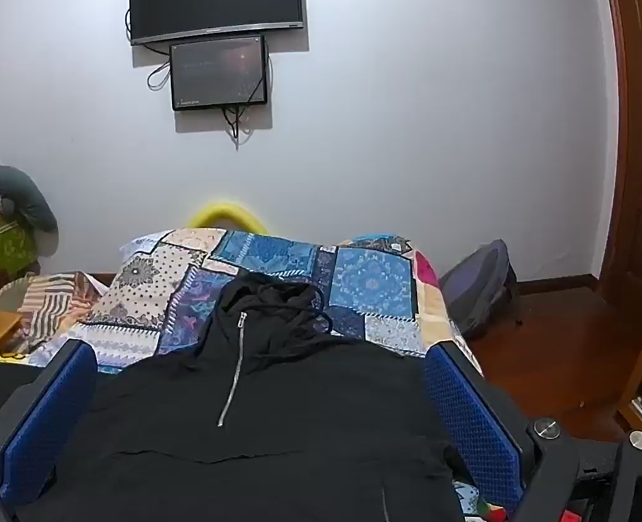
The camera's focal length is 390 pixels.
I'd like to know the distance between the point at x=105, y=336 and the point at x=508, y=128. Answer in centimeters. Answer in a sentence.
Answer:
The Euclidean distance from the point at x=105, y=336 to the point at x=508, y=128 measures 180.0 cm.
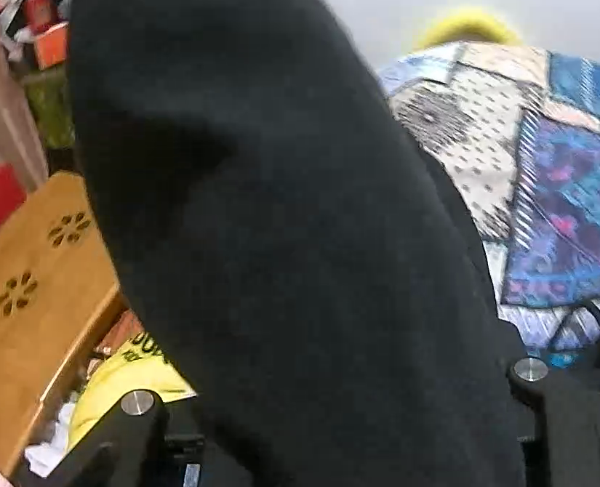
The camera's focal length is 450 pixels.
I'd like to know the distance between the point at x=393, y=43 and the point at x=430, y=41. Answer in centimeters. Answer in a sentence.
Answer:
The Euclidean distance from the point at x=393, y=43 to the point at x=430, y=41 measures 11.4 cm.
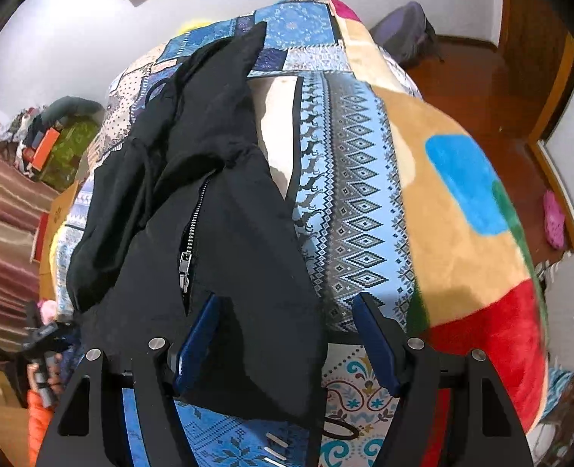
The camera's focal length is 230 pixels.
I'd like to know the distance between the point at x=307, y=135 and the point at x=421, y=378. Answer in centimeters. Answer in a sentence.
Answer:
The Euclidean distance from the point at x=307, y=135 to the point at x=421, y=378 measures 17.8 cm.
